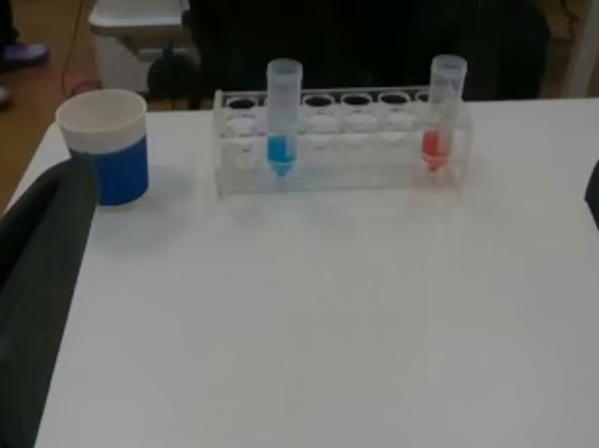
In real life, the blue-and-white paper cup is about 104 millimetres long.
The physical width of the blue-and-white paper cup comes out to 63 millimetres.
